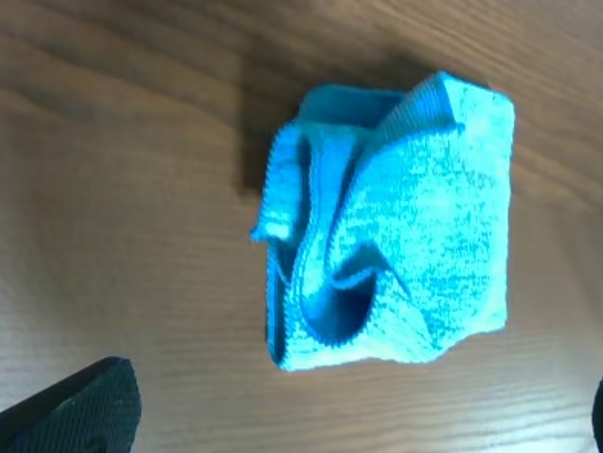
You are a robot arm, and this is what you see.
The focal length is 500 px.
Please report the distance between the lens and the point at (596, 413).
~3.5 inches

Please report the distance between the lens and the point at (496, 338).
~12.5 inches

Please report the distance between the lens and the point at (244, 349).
~9.1 inches

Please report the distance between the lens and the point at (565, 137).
~13.7 inches

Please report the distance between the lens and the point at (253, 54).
~8.9 inches

